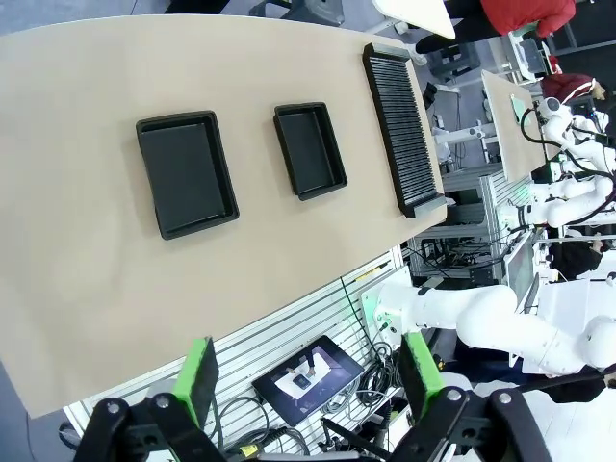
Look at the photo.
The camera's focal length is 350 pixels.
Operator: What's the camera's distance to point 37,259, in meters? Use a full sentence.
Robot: Relative to the camera, point 37,259 sits at a depth of 0.389 m.
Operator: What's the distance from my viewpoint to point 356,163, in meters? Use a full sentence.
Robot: Along the camera's viewing axis, point 356,163 is 0.807 m out.
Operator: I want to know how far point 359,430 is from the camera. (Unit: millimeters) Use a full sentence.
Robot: In this image, the depth of point 359,430 is roughly 993 mm.
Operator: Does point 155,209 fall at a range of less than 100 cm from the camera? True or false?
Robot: True.
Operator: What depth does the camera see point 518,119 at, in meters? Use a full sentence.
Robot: In camera coordinates, point 518,119 has a depth of 1.763 m.
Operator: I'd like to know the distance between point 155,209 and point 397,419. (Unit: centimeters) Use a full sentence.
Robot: The vector from point 155,209 to point 397,419 has a length of 103.6 cm.
